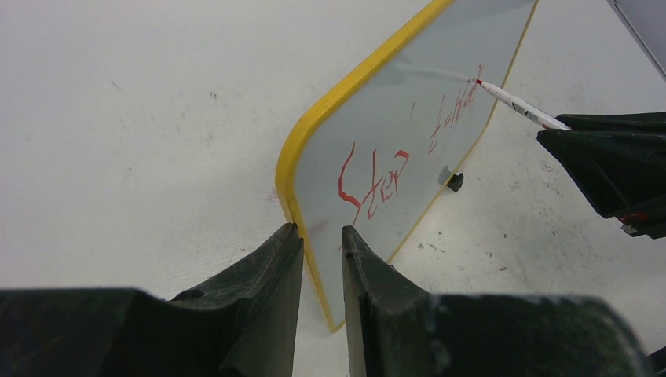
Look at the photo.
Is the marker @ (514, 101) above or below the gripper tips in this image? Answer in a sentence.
In the image, the marker @ (514, 101) is above the gripper tips.

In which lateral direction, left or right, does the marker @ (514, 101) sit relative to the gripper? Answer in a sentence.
To bring the tool in line with the marker @ (514, 101), nudge it right.

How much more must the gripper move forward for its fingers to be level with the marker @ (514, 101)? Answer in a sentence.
Along where the gripper points, the separation between its tips and the marker @ (514, 101) is 15.8 cm.

